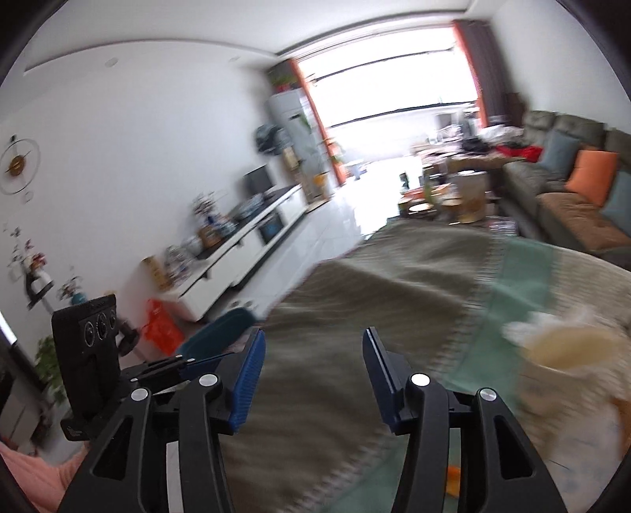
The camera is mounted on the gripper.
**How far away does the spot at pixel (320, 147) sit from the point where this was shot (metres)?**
3.062 metres or so.

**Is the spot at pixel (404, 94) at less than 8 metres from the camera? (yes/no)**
Yes.

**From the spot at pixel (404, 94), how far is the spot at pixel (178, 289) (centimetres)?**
That's roughly 478.6 centimetres.

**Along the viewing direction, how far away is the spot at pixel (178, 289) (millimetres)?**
1513 millimetres from the camera.

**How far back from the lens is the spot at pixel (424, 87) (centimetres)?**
Close to 316.1 centimetres.

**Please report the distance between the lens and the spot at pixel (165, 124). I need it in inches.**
The camera is 62.1 inches from the spot at pixel (165, 124).

